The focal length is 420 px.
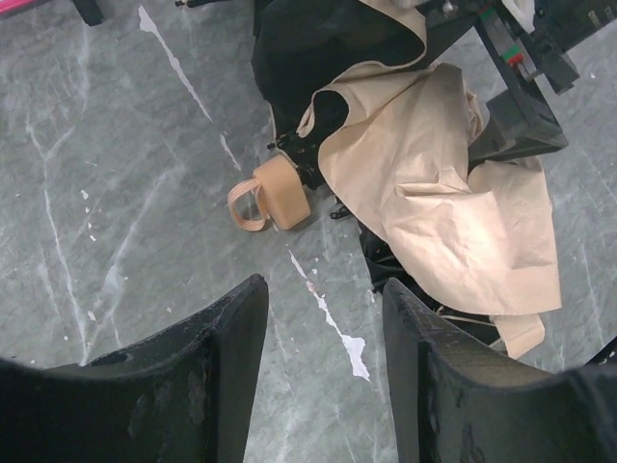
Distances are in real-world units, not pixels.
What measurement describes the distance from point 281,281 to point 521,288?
0.17 m

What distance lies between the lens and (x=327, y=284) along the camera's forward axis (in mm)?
316

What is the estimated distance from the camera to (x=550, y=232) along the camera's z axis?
243mm

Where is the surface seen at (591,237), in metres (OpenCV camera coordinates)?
(0.258, 0.006, 0.357)

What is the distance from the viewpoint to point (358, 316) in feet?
1.04

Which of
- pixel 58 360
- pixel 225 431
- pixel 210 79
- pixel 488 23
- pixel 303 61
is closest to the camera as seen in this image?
pixel 225 431

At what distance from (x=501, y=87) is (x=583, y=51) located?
0.345 feet

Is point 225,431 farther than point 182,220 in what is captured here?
No

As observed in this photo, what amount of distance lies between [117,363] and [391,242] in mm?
177

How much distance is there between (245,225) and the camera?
1.011 ft

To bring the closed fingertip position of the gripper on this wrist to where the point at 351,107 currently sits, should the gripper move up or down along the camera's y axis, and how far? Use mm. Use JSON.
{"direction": "up", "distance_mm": 91}

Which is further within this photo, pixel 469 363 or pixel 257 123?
pixel 257 123

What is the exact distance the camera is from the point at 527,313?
0.22 m

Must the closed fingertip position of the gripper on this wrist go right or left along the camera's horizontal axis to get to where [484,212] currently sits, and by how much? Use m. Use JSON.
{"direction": "right", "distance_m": 0.086}

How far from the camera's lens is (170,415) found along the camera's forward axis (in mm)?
65

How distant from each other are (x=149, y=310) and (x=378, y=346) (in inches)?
6.58

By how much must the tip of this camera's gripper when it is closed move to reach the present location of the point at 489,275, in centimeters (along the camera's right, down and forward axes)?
(8.8, 0.5, 6.1)

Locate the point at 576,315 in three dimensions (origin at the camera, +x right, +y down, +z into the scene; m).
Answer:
(0.236, 0.074, 0.345)

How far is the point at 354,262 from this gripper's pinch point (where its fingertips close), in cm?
17.4

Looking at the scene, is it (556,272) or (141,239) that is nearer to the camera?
(556,272)

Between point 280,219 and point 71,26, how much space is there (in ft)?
0.67

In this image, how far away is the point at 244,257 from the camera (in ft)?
1.01

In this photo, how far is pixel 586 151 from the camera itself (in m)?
0.37

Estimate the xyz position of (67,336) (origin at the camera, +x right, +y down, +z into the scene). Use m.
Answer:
(-0.158, 0.069, 0.285)

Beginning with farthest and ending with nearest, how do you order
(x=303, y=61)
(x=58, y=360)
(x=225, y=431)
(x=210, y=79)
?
(x=210, y=79)
(x=58, y=360)
(x=303, y=61)
(x=225, y=431)

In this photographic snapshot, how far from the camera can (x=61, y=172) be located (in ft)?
0.97

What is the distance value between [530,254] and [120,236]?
0.878ft
